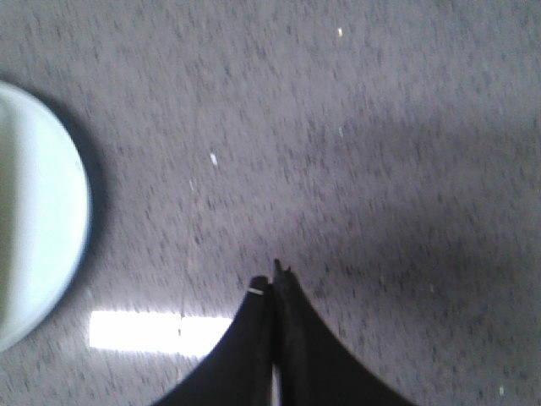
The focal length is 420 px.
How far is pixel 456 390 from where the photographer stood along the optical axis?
237 millimetres

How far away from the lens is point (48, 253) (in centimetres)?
26.8

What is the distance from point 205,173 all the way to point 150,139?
0.04m

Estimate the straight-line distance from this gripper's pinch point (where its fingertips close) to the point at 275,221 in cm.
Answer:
14.5

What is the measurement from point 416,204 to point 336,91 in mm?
87

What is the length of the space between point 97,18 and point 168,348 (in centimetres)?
22.9

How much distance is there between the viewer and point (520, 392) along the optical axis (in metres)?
0.23

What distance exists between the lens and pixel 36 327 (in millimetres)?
266

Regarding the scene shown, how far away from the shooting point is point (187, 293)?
260 mm

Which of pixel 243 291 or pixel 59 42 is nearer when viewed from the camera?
pixel 243 291

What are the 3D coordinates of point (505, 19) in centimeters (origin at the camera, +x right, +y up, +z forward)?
(15.1, 11.1, 26.6)

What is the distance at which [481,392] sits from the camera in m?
0.24

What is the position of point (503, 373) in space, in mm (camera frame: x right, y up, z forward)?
(133, -101, 236)

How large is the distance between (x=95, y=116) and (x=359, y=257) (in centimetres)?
19.8

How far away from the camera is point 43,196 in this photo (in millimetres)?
275

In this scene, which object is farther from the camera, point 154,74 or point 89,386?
point 154,74

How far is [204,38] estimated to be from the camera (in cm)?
28.5

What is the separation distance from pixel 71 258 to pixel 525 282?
26.7cm

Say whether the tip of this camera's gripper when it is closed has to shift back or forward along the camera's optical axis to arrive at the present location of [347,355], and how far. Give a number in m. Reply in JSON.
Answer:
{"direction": "back", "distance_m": 0.042}

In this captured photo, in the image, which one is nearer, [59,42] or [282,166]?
[282,166]

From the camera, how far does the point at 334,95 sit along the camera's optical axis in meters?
0.27

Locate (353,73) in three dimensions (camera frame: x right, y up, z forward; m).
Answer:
(0.056, 0.078, 0.271)

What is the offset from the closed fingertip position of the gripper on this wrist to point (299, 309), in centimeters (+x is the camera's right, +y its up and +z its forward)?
(0.4, 0.6, -2.4)

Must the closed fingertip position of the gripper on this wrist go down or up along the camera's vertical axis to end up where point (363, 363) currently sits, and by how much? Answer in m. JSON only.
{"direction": "down", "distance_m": 0.067}

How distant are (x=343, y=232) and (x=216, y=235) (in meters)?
0.08
